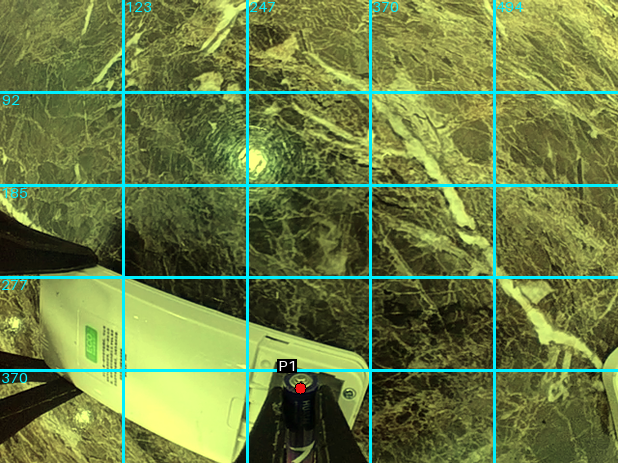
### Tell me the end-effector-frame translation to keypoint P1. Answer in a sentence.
Head 0.0 centimeters left, 1.3 centimeters up and 0.5 centimeters back.

